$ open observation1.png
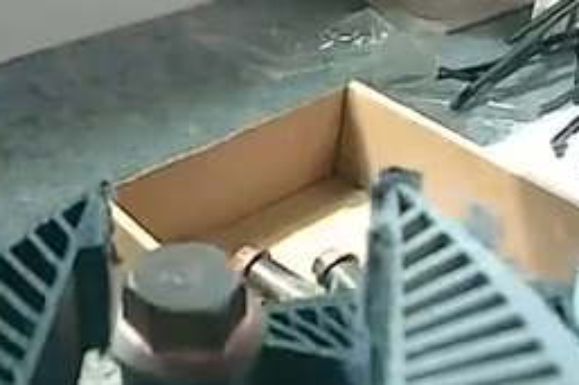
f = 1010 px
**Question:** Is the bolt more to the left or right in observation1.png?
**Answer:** left

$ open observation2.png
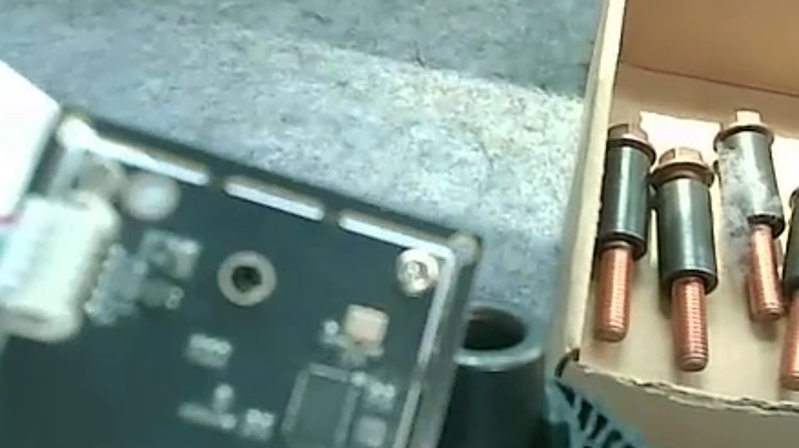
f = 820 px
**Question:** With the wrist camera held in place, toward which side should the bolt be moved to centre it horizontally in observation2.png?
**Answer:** left

